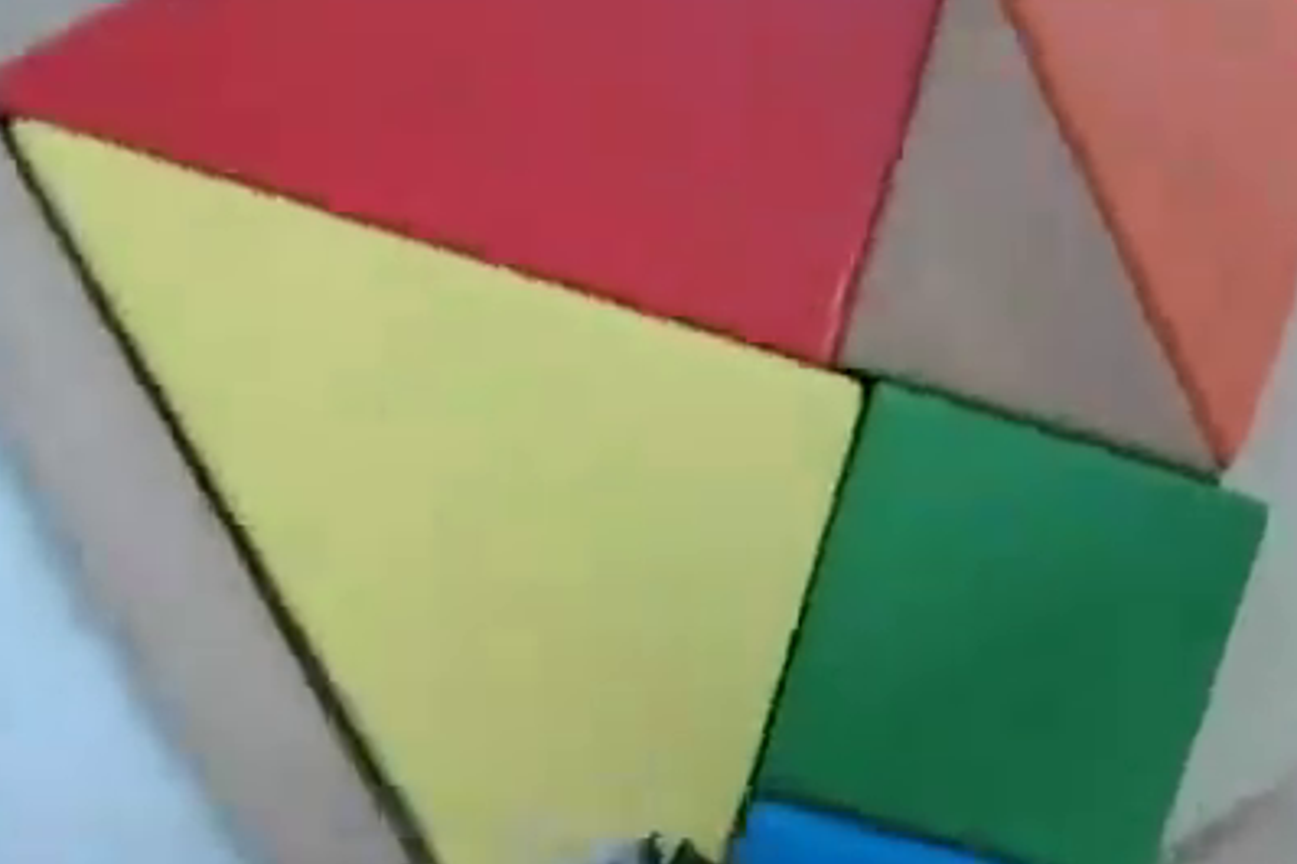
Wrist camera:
<question>If you extend the line from the yellow triangle at (454, 529) through the orange parallelogram beyond the orange parallelogram, does it keep heading left or right horizontally?
A. right
B. left</question>
<answer>A</answer>
<question>In a horizontally flipped copy of this photo, is the red triangle at (552, 44) to the right or left of the orange parallelogram?
A. left
B. right</question>
<answer>B</answer>
<question>If the picture were mirrored vertically, on which side of the green square would the red triangle at (552, 44) show up, right or left?
A. left
B. right</question>
<answer>A</answer>
<question>Shifting my gaze from the yellow triangle at (454, 529) to the green square in this shot, do my eyes move left or right?
A. right
B. left</question>
<answer>A</answer>
<question>If objects were handed over in order from the top of the image to the bottom, which of the yellow triangle at (454, 529) or the orange parallelogram would be handed over last?
A. the yellow triangle
B. the orange parallelogram</question>
<answer>A</answer>
